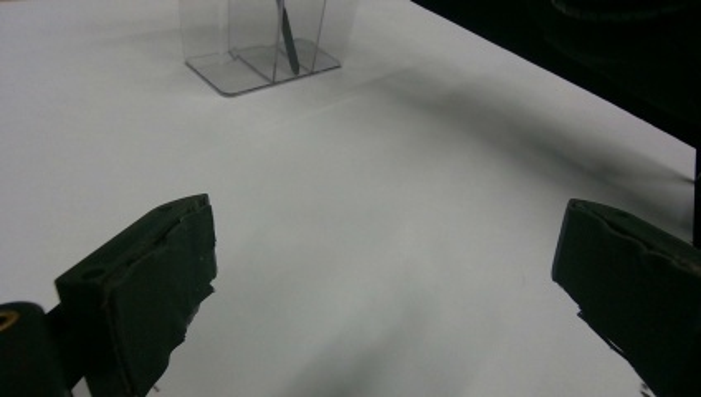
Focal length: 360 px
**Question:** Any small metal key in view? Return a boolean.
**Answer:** false

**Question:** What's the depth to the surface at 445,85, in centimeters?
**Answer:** 35.8

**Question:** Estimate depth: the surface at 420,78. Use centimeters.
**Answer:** 35.5

